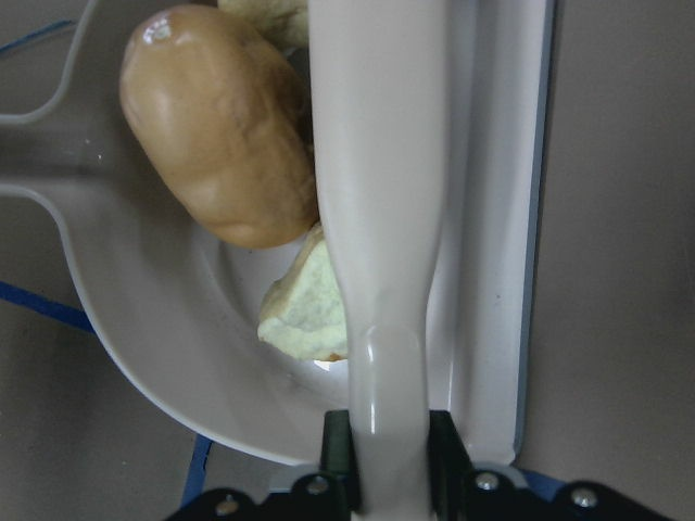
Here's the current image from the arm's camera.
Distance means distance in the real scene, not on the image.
### Any idea how far the spot at pixel (588, 161) is from the spot at pixel (617, 261)? No need to be exact. Tell me briefly.
About 0.04 m, straight-line.

### How far back from the lens is the spot at pixel (87, 267)? No need to be exact. Tell me briefly.
0.19 m, roughly.

### How much farther from the camera is the spot at pixel (101, 459) than the spot at pixel (504, 32)? No need to be exact. Tell me briefly.
Approximately 0.07 m.

